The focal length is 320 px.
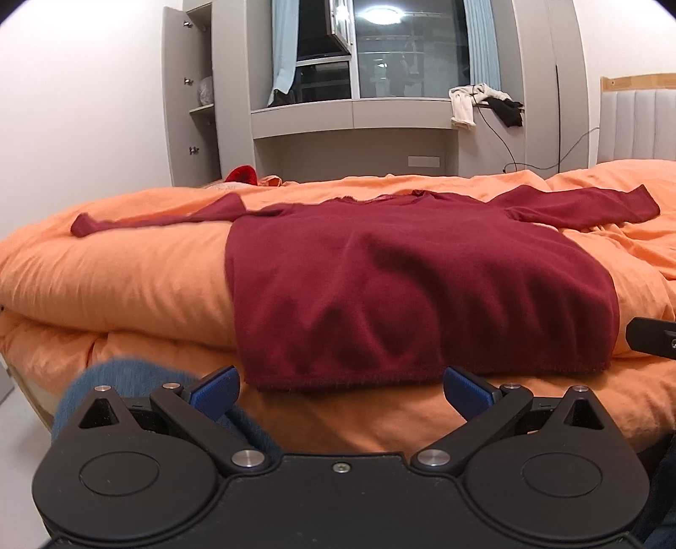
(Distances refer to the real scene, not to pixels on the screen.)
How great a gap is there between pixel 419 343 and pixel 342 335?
73 millimetres

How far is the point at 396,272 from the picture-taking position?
12.16 inches

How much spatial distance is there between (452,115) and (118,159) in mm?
2144

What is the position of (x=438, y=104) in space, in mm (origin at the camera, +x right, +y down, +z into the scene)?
(615, -1236, 1754)

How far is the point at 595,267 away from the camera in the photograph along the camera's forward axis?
264 millimetres

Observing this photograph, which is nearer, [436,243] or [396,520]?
[396,520]

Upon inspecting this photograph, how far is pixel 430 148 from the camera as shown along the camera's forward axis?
2382 mm

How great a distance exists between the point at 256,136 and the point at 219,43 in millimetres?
867

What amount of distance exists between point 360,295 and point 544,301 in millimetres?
184

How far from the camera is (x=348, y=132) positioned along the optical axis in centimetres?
240.9

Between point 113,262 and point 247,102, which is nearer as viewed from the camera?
point 113,262

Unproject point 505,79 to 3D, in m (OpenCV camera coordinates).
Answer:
(1.246, -1.653, 1.808)

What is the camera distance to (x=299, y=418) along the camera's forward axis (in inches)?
11.86

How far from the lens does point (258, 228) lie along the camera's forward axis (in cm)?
37.3

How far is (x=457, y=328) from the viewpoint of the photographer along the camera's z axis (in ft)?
0.94

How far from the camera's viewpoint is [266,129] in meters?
1.98

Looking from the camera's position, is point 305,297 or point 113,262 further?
point 113,262

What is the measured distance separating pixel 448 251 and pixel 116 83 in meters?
2.15

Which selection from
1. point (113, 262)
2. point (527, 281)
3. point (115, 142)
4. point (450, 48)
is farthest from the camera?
point (450, 48)

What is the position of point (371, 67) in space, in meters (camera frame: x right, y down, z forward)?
(0.237, -2.055, 2.359)

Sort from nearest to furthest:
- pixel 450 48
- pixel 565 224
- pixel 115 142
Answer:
1. pixel 565 224
2. pixel 115 142
3. pixel 450 48

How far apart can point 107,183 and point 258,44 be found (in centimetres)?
153.2

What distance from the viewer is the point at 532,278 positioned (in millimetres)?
270
